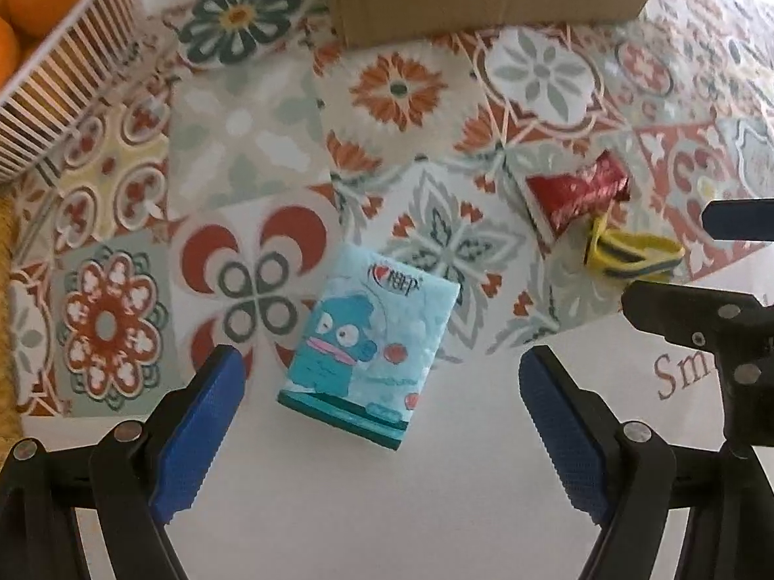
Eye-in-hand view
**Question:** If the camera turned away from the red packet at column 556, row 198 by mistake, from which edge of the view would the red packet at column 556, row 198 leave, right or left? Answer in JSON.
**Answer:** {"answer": "right"}

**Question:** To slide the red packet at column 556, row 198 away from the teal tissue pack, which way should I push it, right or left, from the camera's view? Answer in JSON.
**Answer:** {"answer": "right"}

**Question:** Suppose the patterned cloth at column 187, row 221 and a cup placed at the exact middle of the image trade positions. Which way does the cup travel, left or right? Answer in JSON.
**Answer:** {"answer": "left"}

